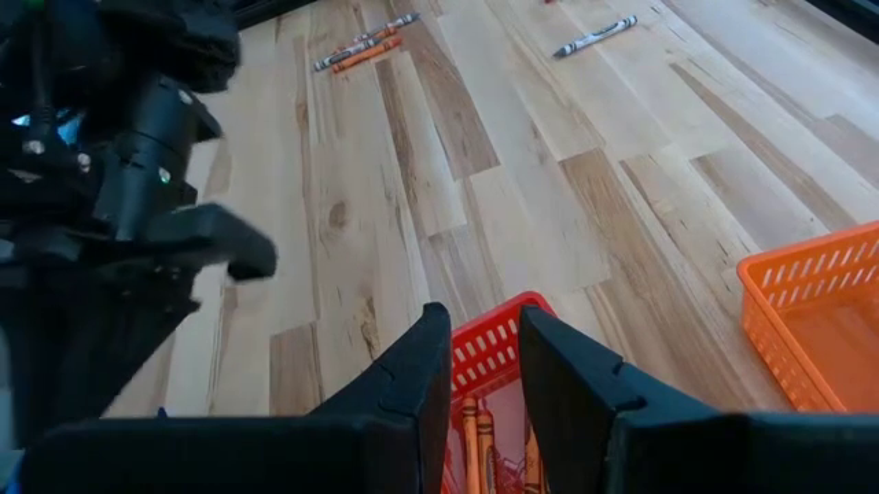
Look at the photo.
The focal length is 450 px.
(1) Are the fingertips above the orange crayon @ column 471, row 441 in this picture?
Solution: Yes.
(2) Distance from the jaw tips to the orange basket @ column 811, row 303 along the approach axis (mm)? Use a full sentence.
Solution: Measured along the approach axis, the fingertips are short of the orange basket @ column 811, row 303 by 136 mm.
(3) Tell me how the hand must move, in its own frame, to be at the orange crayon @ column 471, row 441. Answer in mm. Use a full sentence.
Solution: In the end effector's own frame, reaching the orange crayon @ column 471, row 441 takes a move of 3 mm to the right, 145 mm down and 109 mm forward.
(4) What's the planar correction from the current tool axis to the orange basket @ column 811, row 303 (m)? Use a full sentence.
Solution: The alignment correction needed for the orange basket @ column 811, row 303 in the gripper's own frame is 0.204 m to the right and 0.068 m down.
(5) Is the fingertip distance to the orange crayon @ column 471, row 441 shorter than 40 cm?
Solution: Yes.
